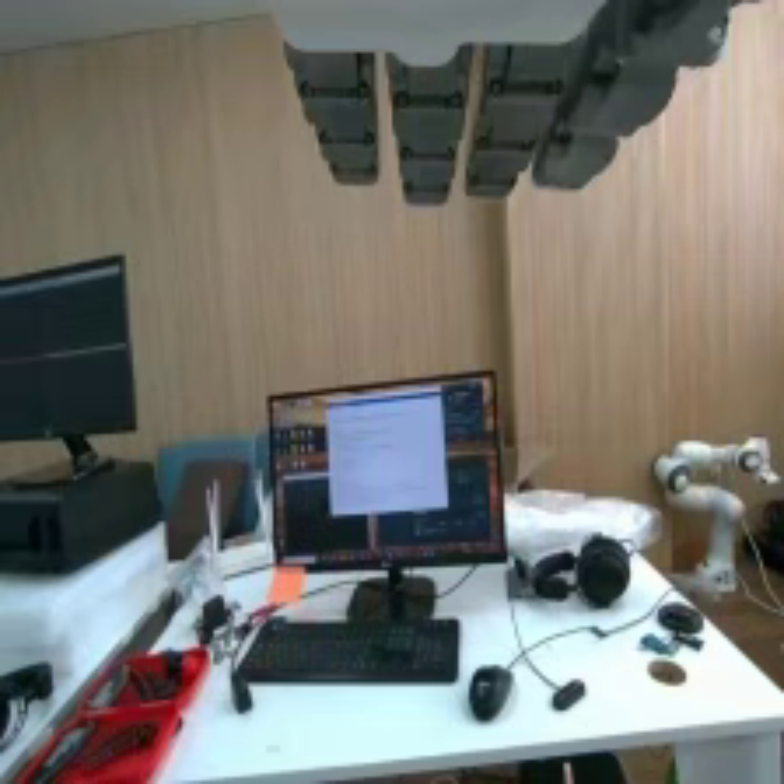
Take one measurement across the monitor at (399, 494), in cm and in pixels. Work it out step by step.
Actual span ≈ 53.4 cm
Opposite edges: (275, 502), (502, 488)
Span in the image = √((502 − 275)² + (502 − 488)²) = 227 px
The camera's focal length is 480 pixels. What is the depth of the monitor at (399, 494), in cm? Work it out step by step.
Distance = focal length × actual span ÷ span in the image = 480 × 53.4 ÷ 227 = 112.9 cm
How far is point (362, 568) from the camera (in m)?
1.111
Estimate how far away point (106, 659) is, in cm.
108.3
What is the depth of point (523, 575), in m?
1.147
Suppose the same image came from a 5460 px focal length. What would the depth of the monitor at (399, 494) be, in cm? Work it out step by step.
Distance = focal length × actual span ÷ span in the image = 5460 × 53.4 ÷ 227 = 1284.4 cm
